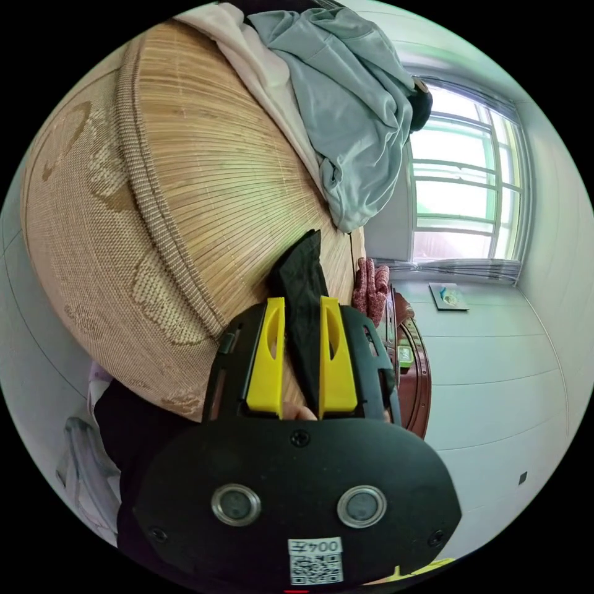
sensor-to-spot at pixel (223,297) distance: 13.3 cm
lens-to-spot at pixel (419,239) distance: 224.2 cm
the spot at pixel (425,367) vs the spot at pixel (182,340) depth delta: 131.1 cm
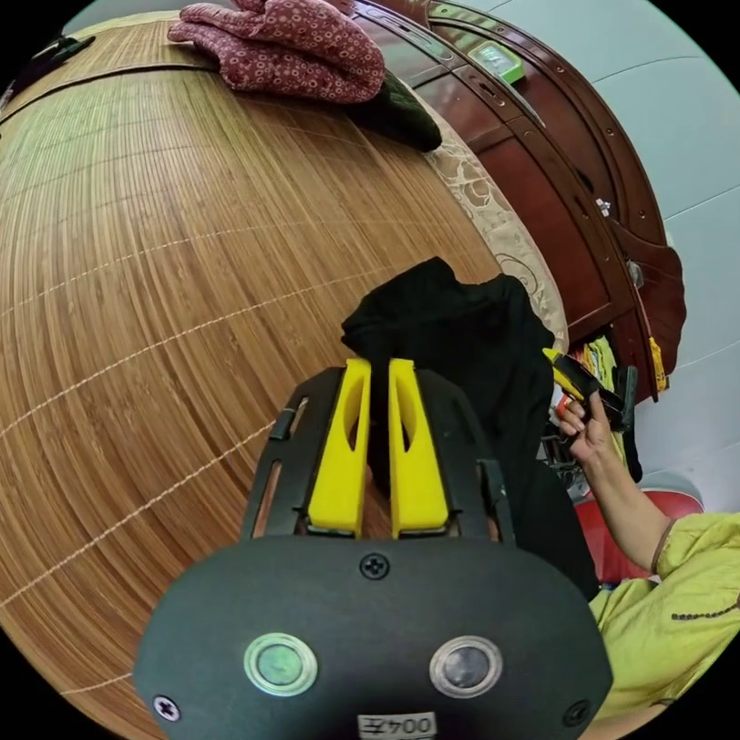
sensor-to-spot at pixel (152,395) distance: 11.6 cm
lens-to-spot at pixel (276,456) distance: 7.6 cm
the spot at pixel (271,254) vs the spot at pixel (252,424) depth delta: 4.3 cm
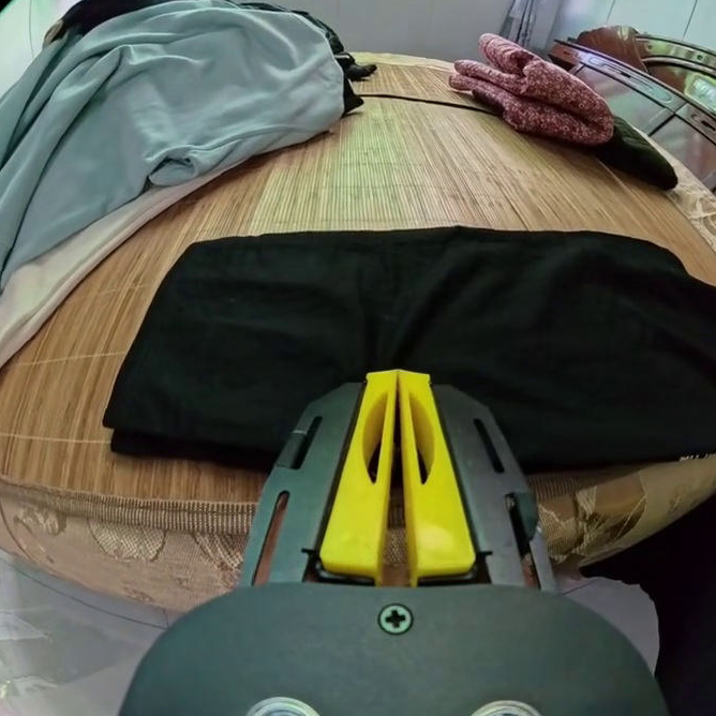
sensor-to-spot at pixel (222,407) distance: 18.3 cm
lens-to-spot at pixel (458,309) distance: 23.0 cm
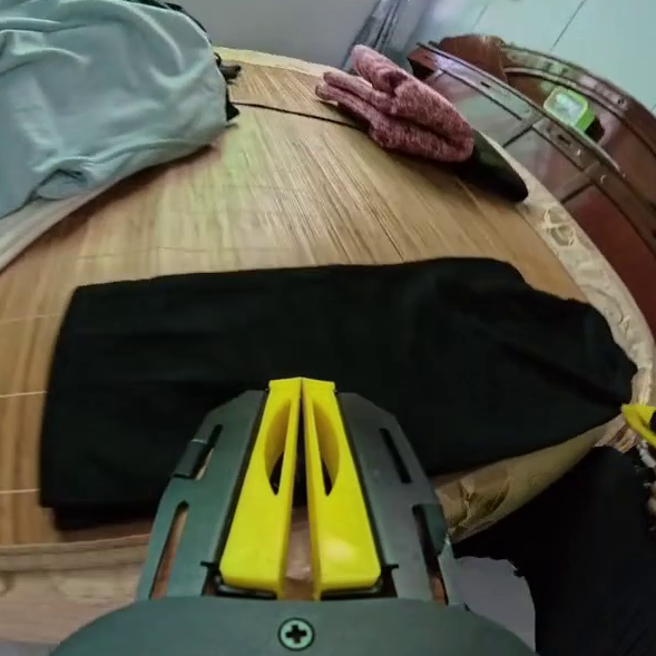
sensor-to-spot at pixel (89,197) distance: 31.7 cm
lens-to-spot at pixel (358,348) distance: 30.2 cm
